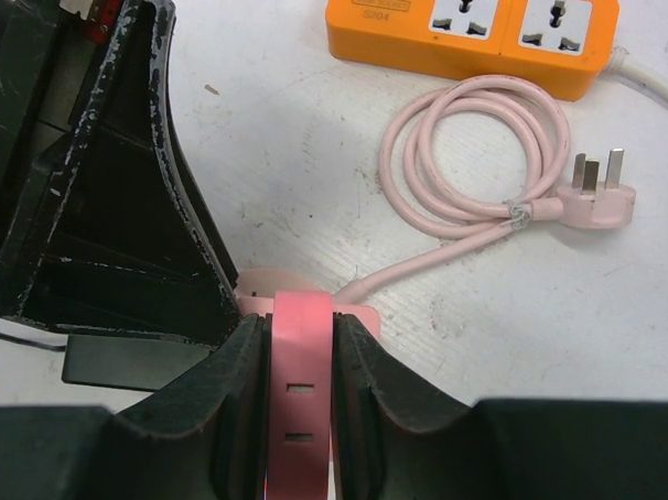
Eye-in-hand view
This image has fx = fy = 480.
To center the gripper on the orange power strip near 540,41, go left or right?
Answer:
The answer is right.
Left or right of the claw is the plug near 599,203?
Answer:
Right!
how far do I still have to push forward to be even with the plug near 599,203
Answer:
Still 92 mm.
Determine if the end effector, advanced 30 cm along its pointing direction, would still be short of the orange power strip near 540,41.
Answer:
no
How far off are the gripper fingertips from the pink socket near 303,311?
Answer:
Looks like 21 mm.
